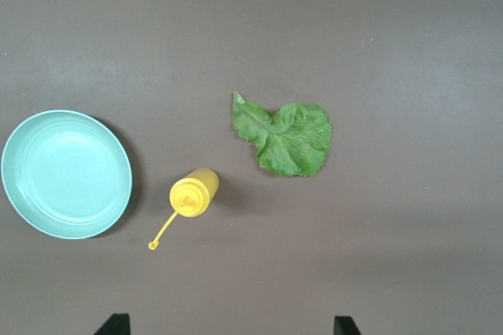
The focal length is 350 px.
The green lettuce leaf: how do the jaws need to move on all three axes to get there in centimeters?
6.4 right / 10.4 up / 38.0 forward
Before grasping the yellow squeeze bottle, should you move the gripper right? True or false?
False
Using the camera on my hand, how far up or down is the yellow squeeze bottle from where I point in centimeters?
3.8 up
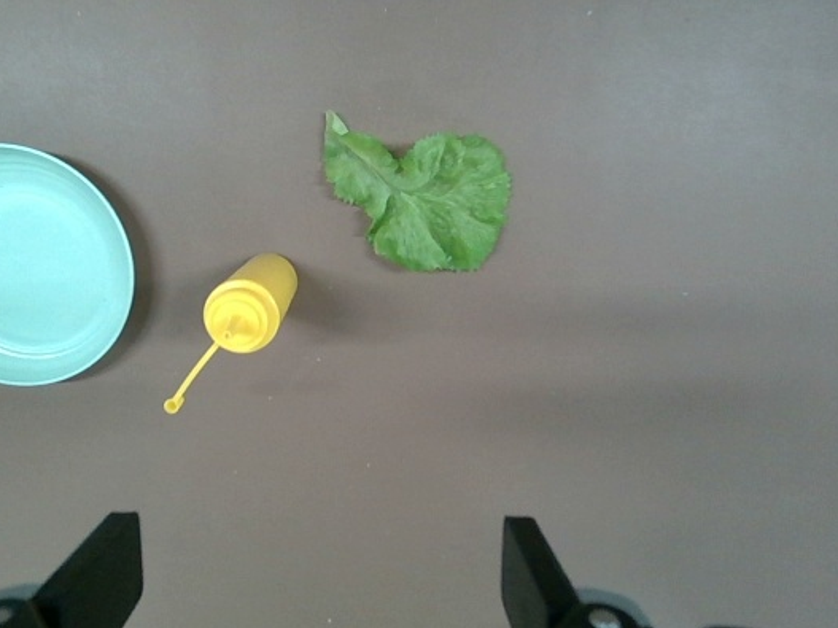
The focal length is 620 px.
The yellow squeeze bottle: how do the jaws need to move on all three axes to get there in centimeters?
6.1 left / 3.4 up / 21.4 forward
